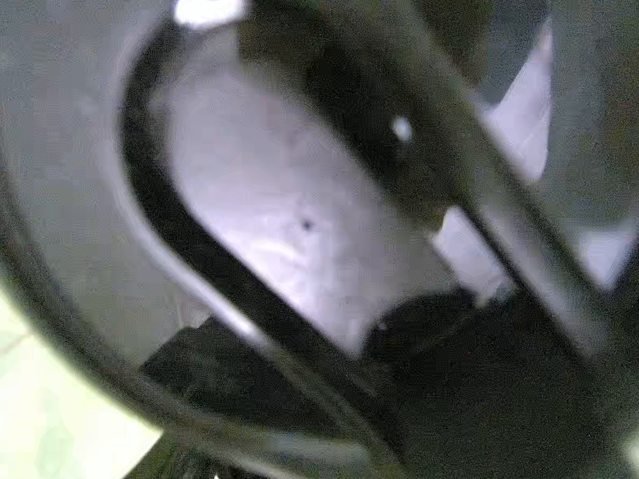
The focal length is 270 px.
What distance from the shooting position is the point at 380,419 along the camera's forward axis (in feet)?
0.25

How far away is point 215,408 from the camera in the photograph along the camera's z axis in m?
0.07

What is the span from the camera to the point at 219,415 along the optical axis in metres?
0.07

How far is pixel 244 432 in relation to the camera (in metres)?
0.06

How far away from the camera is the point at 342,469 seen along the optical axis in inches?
2.66

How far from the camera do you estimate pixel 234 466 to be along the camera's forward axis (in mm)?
67

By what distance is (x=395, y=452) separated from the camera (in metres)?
0.07
